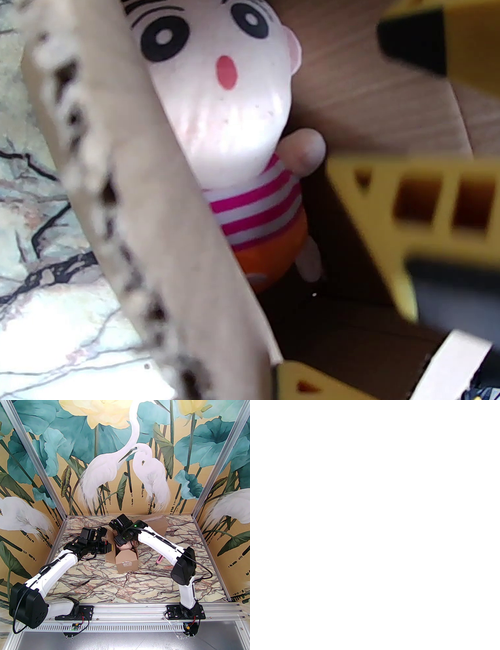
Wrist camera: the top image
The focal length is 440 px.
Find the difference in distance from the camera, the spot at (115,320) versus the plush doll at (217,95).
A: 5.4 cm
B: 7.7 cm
B: 7.7 cm
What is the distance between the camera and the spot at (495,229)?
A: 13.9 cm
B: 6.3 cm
B: 6.3 cm
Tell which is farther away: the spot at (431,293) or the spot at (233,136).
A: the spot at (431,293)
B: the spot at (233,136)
B: the spot at (233,136)
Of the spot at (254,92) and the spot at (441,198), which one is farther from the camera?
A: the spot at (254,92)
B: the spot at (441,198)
A: the spot at (254,92)
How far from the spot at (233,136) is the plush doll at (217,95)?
1.8 cm
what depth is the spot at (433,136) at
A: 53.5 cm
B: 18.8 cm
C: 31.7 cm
B: 18.8 cm
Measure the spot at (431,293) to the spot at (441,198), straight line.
1.7 cm
